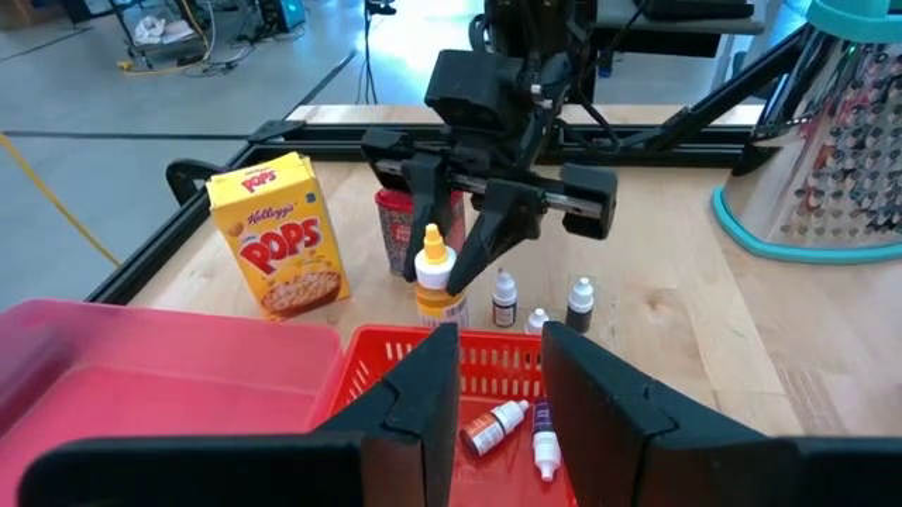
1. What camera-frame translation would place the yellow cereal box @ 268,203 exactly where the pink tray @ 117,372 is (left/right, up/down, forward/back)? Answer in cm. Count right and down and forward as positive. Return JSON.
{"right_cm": -13.1, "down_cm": 12.6, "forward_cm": 3.4}
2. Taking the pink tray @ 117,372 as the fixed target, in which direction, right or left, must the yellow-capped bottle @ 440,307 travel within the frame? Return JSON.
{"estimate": "left"}
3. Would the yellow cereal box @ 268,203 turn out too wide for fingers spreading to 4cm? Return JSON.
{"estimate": true}
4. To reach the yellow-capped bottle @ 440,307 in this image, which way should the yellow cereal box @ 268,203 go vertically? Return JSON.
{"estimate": "down"}
